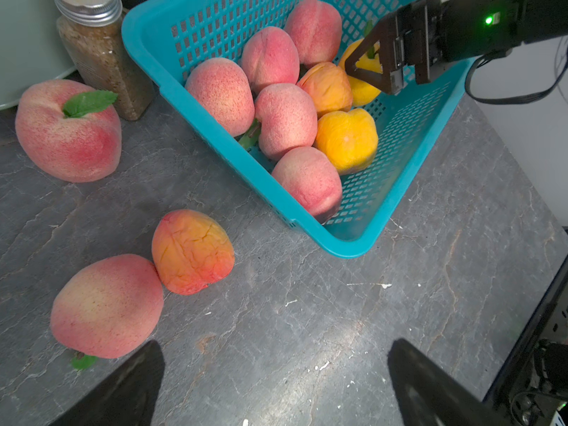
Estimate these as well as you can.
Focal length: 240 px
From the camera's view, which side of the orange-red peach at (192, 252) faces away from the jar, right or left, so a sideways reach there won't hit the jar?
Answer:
right
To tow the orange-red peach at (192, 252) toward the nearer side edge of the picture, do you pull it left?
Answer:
yes
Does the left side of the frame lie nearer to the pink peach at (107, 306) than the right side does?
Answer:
yes
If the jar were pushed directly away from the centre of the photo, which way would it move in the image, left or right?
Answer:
left
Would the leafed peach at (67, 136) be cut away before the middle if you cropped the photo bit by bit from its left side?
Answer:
yes
